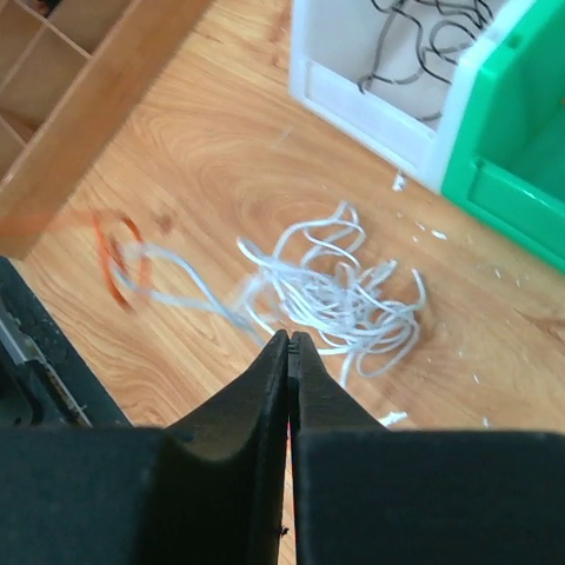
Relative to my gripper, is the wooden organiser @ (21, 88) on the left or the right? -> The wooden organiser @ (21, 88) lies to the gripper's left.
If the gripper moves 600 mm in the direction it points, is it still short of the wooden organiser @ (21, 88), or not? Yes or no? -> no
